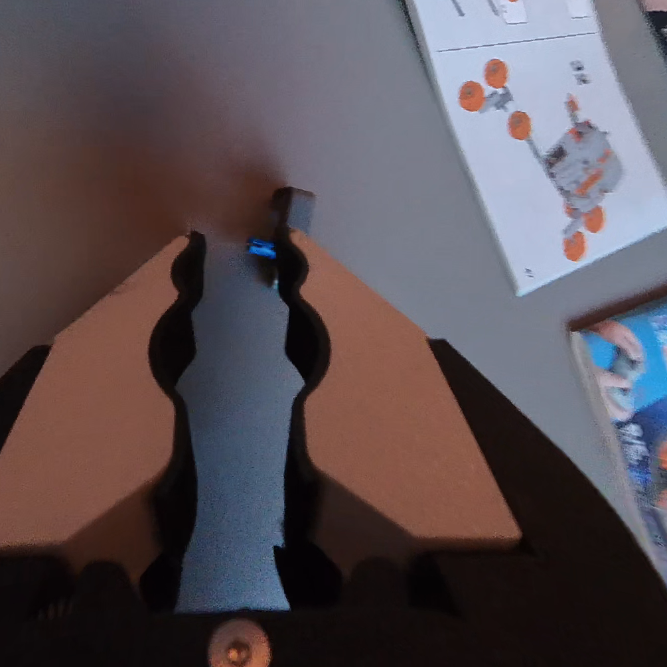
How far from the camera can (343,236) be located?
181 millimetres

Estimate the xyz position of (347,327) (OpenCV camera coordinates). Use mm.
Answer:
(2, -2, 100)

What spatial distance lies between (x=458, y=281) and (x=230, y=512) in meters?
0.116

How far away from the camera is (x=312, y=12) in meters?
0.187

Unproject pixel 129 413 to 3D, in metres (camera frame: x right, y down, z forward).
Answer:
(-0.031, 0.012, 0.078)

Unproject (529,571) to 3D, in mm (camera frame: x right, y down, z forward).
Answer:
(21, 26, 68)

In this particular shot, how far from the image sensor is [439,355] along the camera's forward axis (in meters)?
0.097

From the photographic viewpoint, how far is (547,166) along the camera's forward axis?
0.799ft

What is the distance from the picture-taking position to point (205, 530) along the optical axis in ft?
0.474

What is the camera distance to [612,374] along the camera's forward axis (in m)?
0.236

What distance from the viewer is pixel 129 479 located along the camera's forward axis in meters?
0.070

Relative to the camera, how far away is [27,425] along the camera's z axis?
0.242ft

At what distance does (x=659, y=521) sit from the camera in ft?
0.787
